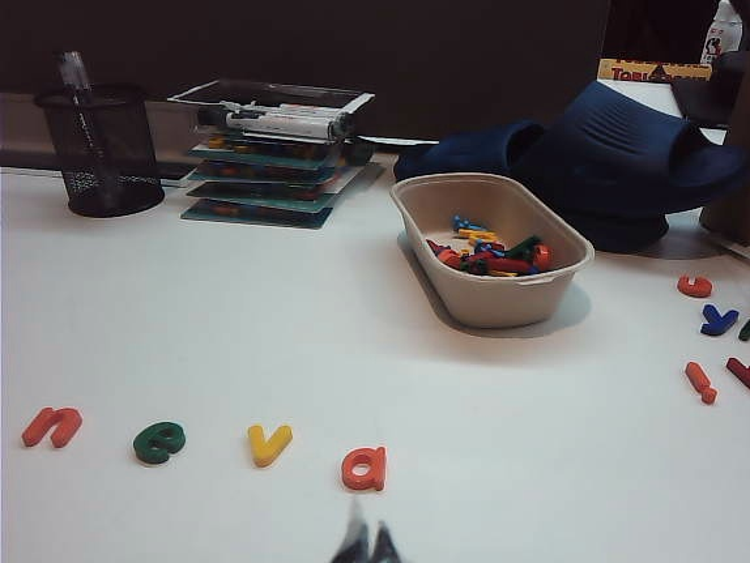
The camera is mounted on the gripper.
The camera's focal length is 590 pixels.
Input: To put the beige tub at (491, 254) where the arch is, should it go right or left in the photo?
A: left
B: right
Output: A
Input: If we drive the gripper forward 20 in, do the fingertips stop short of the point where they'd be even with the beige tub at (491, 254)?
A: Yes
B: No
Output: B
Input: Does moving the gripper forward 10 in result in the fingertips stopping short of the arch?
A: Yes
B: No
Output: B
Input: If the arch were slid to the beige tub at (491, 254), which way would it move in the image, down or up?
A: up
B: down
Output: A
